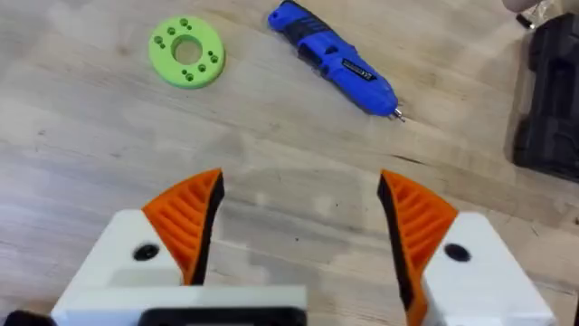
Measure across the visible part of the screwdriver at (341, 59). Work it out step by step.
Real span ≈ 5.7 cm
Opposite edges: (325, 78), (353, 46)
Span in the image = √((353 - 325)² + (78 - 46)²) = 43 px
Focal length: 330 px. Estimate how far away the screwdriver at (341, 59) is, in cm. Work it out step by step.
Distance from the camera = focal length · real span / span in the image = 330 · 5.7 / 43 = 43.7 cm
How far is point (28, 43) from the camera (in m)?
0.410
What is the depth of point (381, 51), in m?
0.505
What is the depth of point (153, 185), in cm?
43.1
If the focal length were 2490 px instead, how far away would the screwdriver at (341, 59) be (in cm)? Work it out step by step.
Distance from the camera = focal length · real span / span in the image = 2490 · 5.7 / 43 = 330.1 cm
